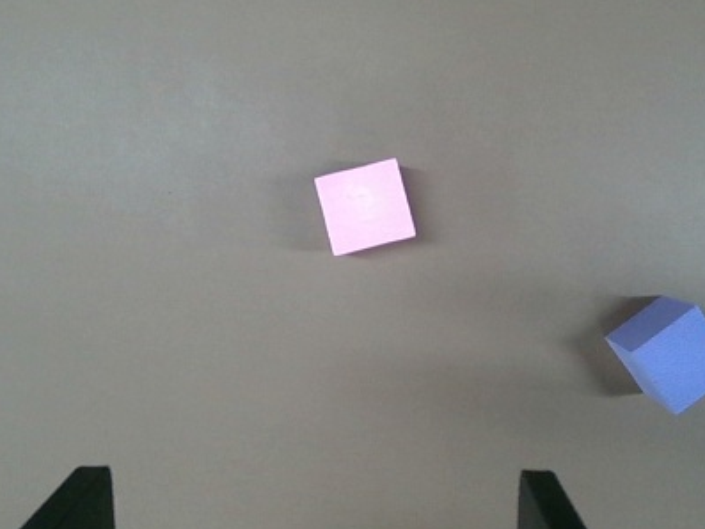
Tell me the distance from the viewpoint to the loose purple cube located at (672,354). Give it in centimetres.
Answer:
52 centimetres
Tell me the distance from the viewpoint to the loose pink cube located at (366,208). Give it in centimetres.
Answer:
51 centimetres
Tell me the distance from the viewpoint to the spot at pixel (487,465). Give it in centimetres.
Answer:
59 centimetres
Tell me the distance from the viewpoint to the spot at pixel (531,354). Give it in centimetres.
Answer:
58 centimetres
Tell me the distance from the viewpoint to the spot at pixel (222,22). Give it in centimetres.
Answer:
56 centimetres
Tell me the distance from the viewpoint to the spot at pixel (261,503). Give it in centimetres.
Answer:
59 centimetres
